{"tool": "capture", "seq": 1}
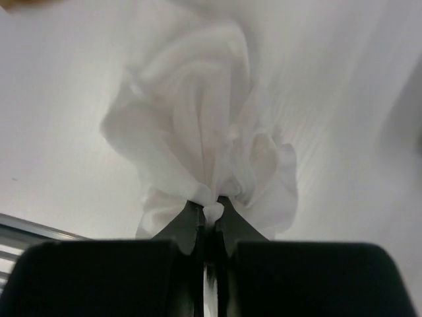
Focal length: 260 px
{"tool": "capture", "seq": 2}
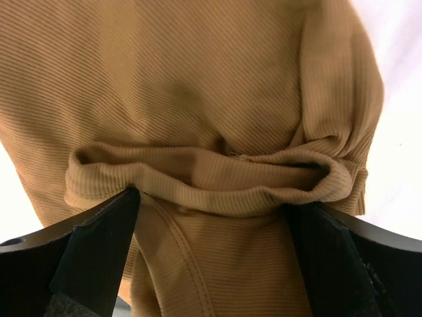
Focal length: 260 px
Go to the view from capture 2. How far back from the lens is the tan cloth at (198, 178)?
~12.2 centimeters.
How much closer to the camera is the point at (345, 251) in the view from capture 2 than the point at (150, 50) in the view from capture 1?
13.5 centimeters.
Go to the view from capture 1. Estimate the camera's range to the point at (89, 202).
~26.9 centimeters.
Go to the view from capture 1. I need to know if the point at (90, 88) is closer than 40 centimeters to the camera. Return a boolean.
True
